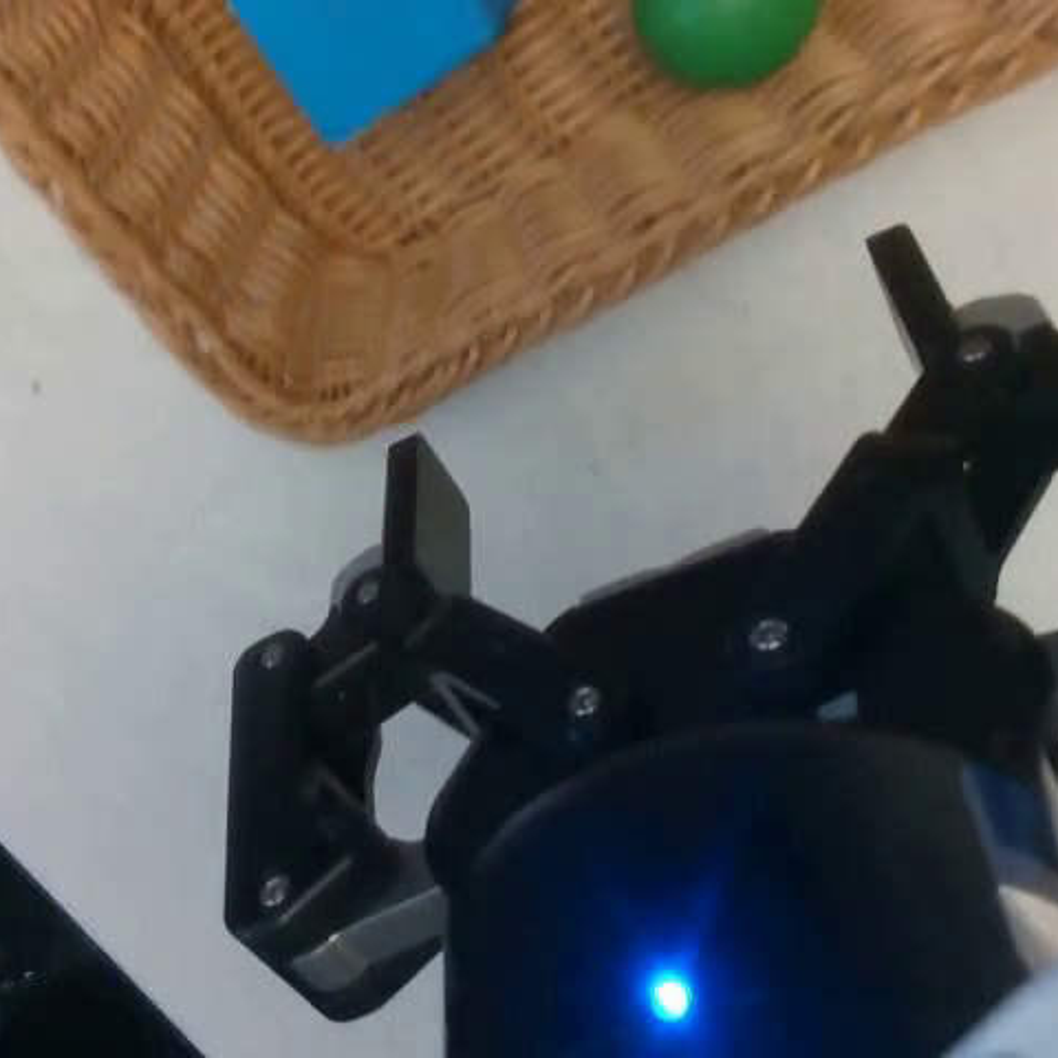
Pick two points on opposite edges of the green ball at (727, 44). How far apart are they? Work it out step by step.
Actual size: about 3.7 cm
Endpoints: (646, 44), (801, 44)
Size in the image = 801 - 646 = 155 px
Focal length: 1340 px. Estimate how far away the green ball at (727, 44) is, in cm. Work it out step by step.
Depth = focal length * actual size / size in the image = 1340 * 3.7 / 155 = 32.0 cm
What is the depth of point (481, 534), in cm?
46.1
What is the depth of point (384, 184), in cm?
38.2
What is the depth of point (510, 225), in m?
0.37
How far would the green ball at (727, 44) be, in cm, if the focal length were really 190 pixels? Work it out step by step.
Depth = focal length * actual size / size in the image = 190 * 3.7 / 155 = 4.5 cm
